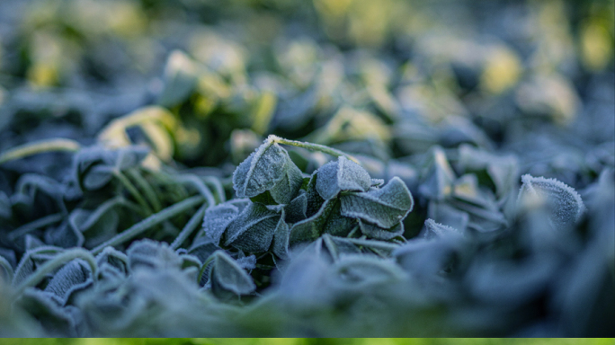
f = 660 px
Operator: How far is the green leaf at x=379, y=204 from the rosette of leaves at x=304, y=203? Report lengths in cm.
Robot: They're about 2.2 cm apart.
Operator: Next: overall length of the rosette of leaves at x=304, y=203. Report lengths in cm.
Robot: My estimate is 5.8 cm.
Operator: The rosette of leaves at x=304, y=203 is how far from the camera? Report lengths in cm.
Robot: Maybe 18.8 cm.
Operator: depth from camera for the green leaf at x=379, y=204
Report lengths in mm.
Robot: I'd say 181 mm.
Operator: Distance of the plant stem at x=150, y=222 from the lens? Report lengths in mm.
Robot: Around 220 mm.
